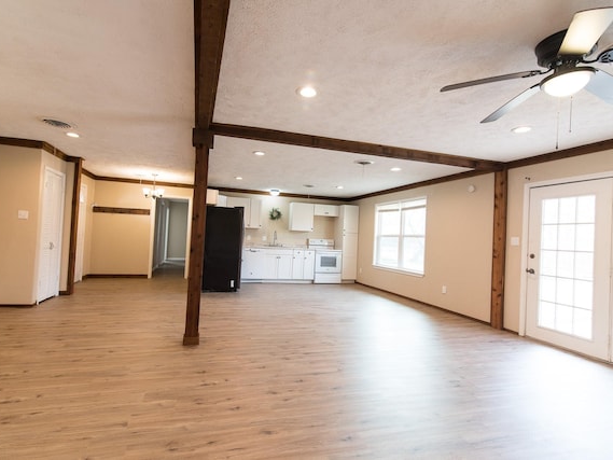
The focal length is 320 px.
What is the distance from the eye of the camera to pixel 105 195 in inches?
286

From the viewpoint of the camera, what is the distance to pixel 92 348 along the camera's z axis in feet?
10.1

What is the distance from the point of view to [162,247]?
1097 cm

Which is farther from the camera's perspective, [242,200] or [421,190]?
[242,200]

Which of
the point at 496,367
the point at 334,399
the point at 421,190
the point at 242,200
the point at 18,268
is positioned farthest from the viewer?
the point at 242,200

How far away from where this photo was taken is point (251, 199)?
26.3 feet

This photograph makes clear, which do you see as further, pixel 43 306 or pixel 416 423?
pixel 43 306

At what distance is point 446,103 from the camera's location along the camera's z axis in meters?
2.72

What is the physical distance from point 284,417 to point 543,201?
418 cm

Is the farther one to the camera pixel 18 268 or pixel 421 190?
pixel 421 190

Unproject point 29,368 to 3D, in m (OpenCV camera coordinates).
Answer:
(-2.32, 1.16, 2.57)

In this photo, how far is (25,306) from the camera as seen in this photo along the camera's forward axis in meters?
4.38

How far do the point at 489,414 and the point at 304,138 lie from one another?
302 centimetres

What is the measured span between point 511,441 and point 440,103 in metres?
2.48

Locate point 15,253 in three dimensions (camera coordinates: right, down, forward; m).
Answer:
(-4.11, 0.33, 4.34)

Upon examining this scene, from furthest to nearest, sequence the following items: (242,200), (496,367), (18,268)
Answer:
(242,200)
(18,268)
(496,367)

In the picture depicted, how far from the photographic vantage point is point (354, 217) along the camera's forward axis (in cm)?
865

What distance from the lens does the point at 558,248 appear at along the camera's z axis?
405 centimetres

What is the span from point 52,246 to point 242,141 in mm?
3640

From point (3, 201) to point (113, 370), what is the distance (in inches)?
135

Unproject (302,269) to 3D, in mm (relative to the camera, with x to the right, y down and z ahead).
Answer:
(-121, 1009, 8072)

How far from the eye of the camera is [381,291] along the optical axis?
24.3 ft

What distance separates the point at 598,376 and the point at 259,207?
667cm
